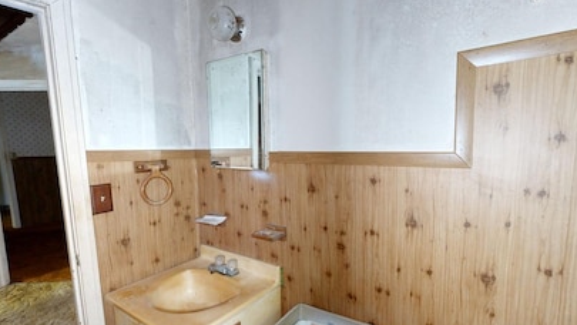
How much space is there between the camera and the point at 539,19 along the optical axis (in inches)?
34.3

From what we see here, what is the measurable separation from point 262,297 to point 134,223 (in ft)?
2.71

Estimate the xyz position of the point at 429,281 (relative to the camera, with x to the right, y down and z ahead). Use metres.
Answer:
(0.57, 0.48, 1.08)

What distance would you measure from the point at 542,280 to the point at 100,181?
6.25 feet

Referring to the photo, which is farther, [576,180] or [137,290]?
[137,290]

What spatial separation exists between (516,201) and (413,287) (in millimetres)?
504

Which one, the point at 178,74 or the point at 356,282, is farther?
the point at 178,74

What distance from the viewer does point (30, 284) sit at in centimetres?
317

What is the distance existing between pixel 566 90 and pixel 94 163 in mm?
1918

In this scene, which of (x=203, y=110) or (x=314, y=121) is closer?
(x=314, y=121)

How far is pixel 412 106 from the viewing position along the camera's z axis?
110 cm

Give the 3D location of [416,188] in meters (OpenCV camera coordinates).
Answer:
(0.51, 0.11, 1.10)

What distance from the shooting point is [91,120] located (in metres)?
1.50

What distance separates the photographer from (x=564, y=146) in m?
0.83

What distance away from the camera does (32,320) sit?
251 cm

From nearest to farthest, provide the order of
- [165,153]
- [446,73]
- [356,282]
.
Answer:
1. [446,73]
2. [356,282]
3. [165,153]

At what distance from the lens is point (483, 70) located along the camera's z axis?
0.96 meters

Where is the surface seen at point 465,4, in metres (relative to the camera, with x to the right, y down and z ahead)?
(0.62, -0.53, 1.00)

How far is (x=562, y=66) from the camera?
0.84 metres

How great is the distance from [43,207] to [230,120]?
211 inches

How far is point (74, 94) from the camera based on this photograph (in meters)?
1.44

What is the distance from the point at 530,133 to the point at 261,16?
1300mm

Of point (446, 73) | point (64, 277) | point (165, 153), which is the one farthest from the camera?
point (64, 277)
